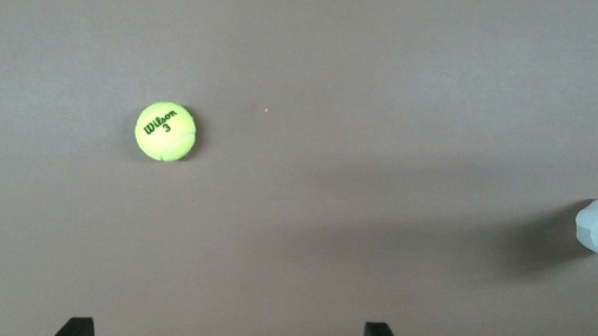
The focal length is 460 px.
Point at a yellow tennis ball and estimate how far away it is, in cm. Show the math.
Location: (164, 131)
Opposite edges: (135, 132), (195, 132)
Size in the image = 195 - 135 = 60 px
Physical size ≈ 6.7 cm
Distance from the camera = focal length · physical size / size in the image = 460 · 6.7 / 60 = 51.4 cm
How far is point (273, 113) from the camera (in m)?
0.57
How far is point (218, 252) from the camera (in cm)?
58.3
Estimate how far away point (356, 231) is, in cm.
58.8
